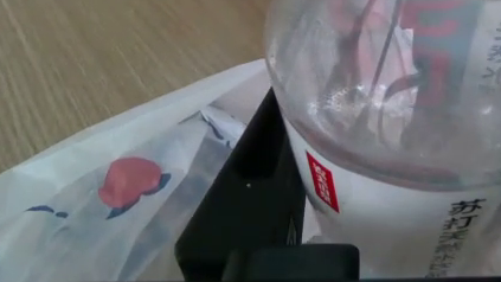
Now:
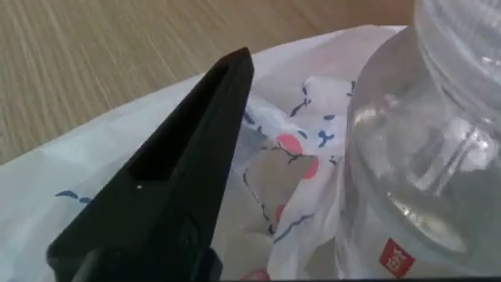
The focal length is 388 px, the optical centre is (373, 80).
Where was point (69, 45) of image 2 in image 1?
[38, 60]
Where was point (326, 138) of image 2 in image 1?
hidden
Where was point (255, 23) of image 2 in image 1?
[220, 27]
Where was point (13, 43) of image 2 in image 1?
out of view
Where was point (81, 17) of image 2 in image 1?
[49, 31]
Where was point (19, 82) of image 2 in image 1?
out of view
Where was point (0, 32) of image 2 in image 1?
out of view
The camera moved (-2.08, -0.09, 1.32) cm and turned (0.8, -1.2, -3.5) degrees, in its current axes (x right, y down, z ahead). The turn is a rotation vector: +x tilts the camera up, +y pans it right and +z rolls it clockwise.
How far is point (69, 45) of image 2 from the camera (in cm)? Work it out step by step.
Match in image 1: (38, 60)
Lens distortion: small
Corrected for the turn = (38, 60) rotated by (-0.8, 1.2, 3.5) degrees = (54, 46)
Disparity in x = 54 - 69 = -15 px
Pixels from centre = 54 - 373 = -319 px
Depth = (focal length * move right - pixels from centre * move ahead) / disparity = (388 * (-2.08) - (-319) * 1.32) / (-15) = (-807.04 - (-421.08)) / (-15) = -385.96 / (-15) = 25.7 cm
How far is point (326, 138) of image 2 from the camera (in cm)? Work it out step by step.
Match in image 1: hidden, so can't triangulate
Estimated depth ≈ 15.6 cm
